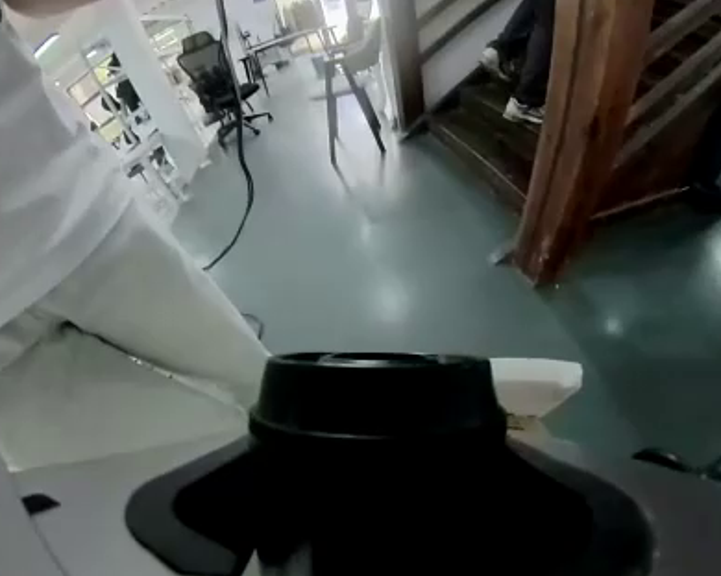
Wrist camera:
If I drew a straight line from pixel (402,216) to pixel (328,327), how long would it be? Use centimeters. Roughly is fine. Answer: 68
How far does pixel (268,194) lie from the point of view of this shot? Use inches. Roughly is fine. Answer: 72
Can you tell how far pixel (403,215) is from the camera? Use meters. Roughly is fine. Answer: 1.38
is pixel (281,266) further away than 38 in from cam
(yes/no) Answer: yes
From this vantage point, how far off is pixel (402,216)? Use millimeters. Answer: 1376
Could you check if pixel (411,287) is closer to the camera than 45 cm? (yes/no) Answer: no
